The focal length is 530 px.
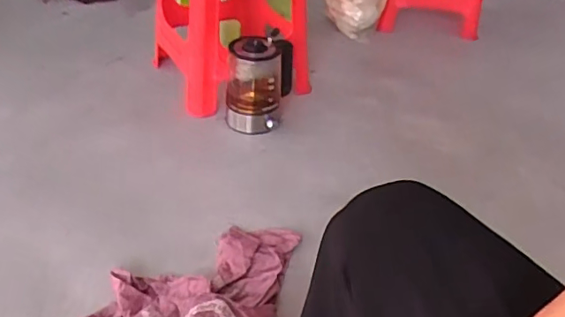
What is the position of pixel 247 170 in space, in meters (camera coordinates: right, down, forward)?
(-0.078, 0.028, 1.176)

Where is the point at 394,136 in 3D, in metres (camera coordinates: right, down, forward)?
(0.276, -0.055, 1.308)

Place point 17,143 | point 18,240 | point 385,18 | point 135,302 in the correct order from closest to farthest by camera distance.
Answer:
point 135,302 < point 18,240 < point 17,143 < point 385,18

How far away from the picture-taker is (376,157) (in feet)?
4.231

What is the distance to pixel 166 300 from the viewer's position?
0.819m

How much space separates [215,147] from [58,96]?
396 mm

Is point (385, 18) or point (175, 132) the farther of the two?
point (385, 18)

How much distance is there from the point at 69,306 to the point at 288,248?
1.231 feet

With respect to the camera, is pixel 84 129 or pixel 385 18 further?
pixel 385 18

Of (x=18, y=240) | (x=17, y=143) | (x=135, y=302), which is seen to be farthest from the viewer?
(x=17, y=143)

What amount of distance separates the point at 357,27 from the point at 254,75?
2.253 ft

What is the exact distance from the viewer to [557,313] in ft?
0.896

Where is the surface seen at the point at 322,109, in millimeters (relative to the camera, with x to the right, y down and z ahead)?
(102, -124, 1346)

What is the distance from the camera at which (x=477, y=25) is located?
1.814m

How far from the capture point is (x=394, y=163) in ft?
4.259

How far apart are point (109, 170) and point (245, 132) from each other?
0.319 metres

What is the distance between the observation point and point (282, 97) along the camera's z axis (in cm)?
127.5

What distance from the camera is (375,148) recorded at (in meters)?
1.297

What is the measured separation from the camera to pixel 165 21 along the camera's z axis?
51.84 inches

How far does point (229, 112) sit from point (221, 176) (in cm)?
15.5

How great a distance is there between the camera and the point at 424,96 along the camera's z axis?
4.540 feet

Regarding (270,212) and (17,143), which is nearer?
(270,212)

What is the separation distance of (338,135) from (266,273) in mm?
514
